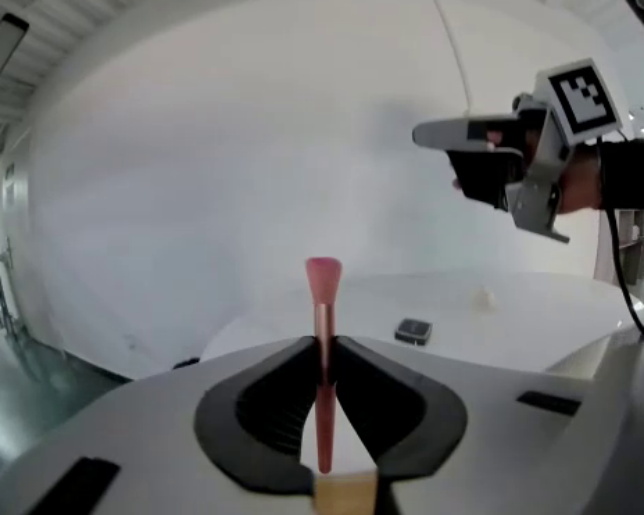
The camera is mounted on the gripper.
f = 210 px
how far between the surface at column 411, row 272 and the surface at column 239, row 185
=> My estimate is 70.8 cm.
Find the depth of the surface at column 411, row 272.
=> 74.2 cm or so.
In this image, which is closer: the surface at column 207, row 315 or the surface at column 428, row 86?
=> The surface at column 428, row 86 sits closer.
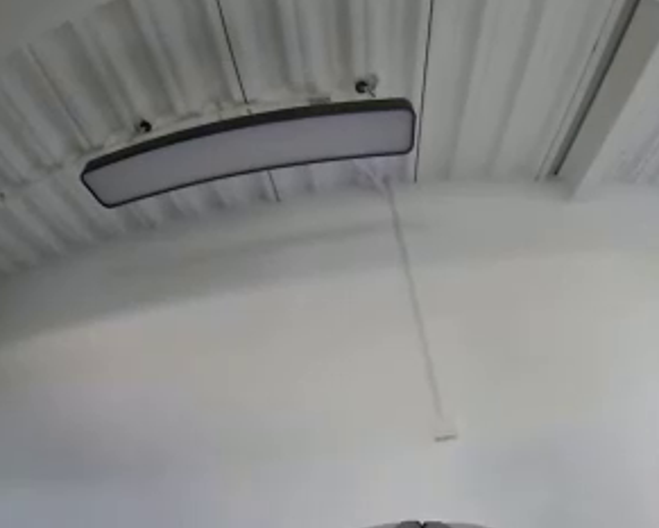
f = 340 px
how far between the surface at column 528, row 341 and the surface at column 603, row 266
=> My estimate is 63.2 cm.
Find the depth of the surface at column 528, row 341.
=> 118.7 cm or so.
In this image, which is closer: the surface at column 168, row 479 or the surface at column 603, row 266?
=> The surface at column 168, row 479 sits closer.
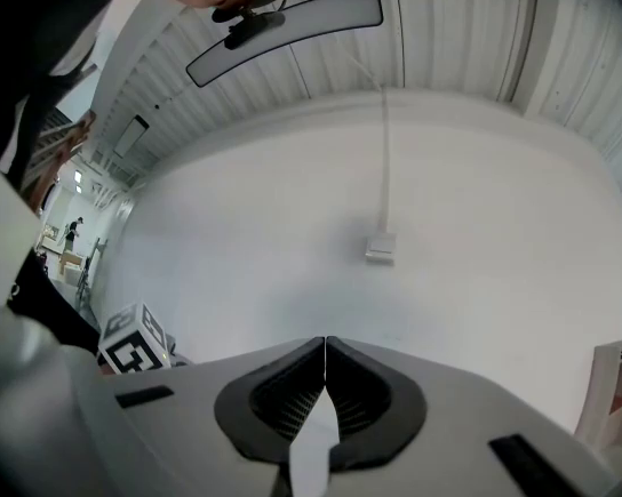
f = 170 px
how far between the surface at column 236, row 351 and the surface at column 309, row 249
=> My estimate is 48.2 cm.
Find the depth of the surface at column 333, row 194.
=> 67.5 cm or so.
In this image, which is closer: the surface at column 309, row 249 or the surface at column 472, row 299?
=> The surface at column 472, row 299 sits closer.
